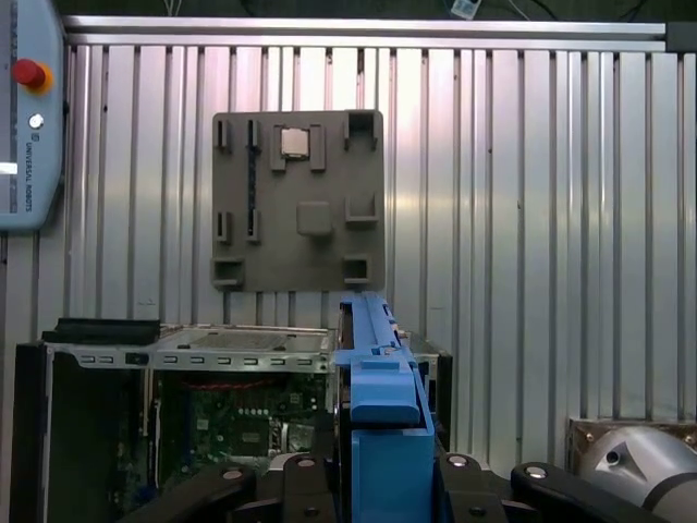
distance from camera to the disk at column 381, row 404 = 0.12 meters
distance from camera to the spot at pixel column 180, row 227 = 0.53 meters
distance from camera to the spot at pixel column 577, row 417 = 0.52 meters
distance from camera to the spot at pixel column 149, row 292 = 0.53 meters
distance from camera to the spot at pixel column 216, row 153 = 0.52 meters
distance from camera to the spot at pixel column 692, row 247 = 0.53 meters
